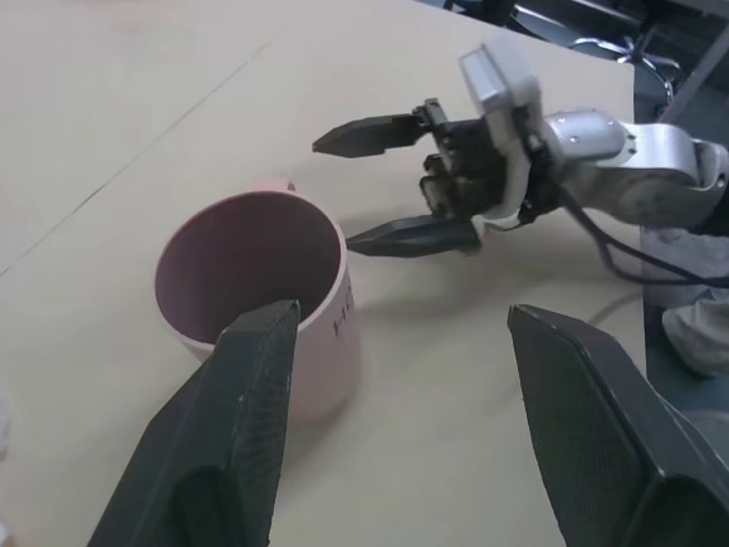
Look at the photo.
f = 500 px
### Guess how far the spot at pixel 127,156 is from the lens. Roughly is fine.
approximately 42 centimetres

### Which sits further from the lens, the spot at pixel 499,293 or the spot at pixel 267,69?
the spot at pixel 267,69

### What depth would a depth sensor at the camera report for the spot at pixel 141,171? Roughly is fine.
approximately 41 centimetres

### Between the spot at pixel 401,281 and the spot at pixel 238,55, which is nearer the lens?
the spot at pixel 401,281

### How far back from the lens is the spot at pixel 94,185? Roughly is fine.
approximately 40 centimetres

### Measure the straight-line distance from the spot at pixel 401,281 to the spot at pixel 141,171. Roughly is fine.
approximately 24 centimetres

